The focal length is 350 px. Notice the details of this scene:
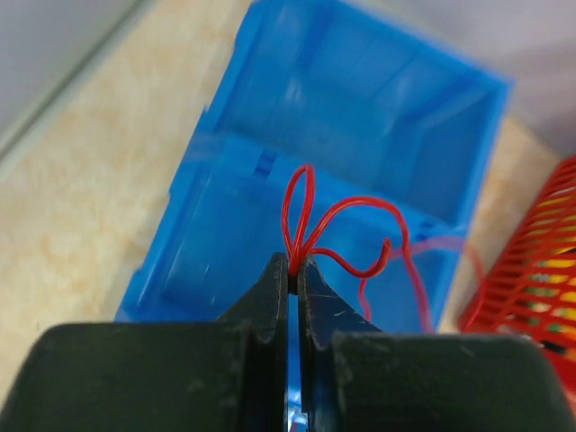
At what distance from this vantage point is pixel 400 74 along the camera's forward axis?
1.070ft

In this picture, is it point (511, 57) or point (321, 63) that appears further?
point (511, 57)

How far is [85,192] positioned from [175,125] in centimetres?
10.9

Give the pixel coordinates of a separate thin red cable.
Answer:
(358,201)

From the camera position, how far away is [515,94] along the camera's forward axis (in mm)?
419

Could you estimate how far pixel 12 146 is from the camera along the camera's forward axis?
1.084 ft

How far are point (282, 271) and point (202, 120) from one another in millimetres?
225

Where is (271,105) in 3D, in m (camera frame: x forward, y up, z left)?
(0.375, 0.118, 0.023)

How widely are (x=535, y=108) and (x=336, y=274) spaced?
31.6cm

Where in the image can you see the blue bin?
[224,180]

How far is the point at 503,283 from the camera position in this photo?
14.49 inches

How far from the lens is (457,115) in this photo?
1.098 ft

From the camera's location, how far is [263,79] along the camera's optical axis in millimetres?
370

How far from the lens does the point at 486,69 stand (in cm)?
29.4

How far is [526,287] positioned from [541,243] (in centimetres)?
5.5

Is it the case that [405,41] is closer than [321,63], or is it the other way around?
[405,41]

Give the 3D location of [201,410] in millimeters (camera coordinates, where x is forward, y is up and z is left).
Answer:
(29, -16, 8)

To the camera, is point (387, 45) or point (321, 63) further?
point (321, 63)

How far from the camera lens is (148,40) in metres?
0.360
